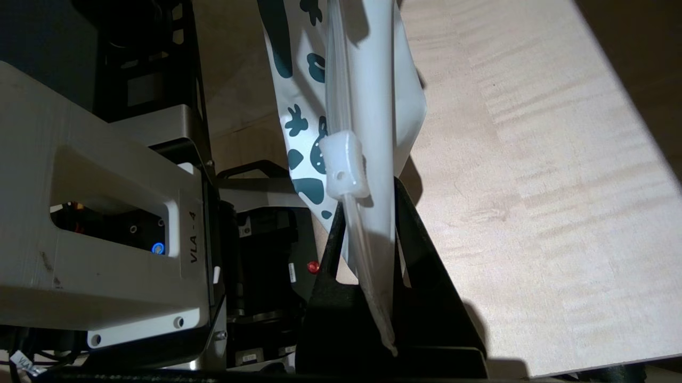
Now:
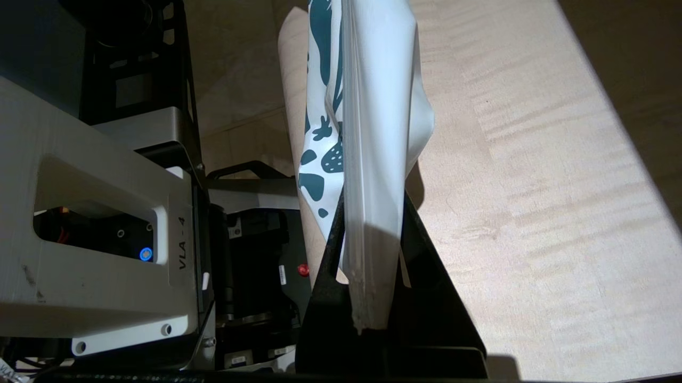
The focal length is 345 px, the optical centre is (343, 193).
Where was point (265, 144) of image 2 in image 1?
[274, 144]
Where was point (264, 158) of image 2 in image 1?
[272, 158]
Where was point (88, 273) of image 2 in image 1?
[103, 262]
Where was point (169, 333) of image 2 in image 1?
[181, 325]
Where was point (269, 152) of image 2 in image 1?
[277, 152]
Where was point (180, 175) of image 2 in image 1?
[190, 171]
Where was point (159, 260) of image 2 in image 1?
[170, 253]
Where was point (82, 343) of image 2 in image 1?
[97, 336]
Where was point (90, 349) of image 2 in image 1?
[105, 341]
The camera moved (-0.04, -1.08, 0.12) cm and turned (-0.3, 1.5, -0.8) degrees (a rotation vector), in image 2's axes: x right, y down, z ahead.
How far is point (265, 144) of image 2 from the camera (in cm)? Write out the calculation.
Same point in image 1: (274, 144)
Lens distortion: small
Without the rotation = (274, 144) rotated by (0.3, -1.5, 0.8) degrees = (265, 141)
Parallax in y = 141 - 144 = -3 px, too small to triangulate
Depth ≈ 117.7 cm
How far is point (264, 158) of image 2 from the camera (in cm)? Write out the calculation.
Same point in image 1: (272, 158)
Lens distortion: small
Without the rotation = (272, 158) rotated by (0.3, -1.5, 0.8) degrees = (263, 155)
Parallax in y = 155 - 158 = -3 px, too small to triangulate
Depth ≈ 116.2 cm
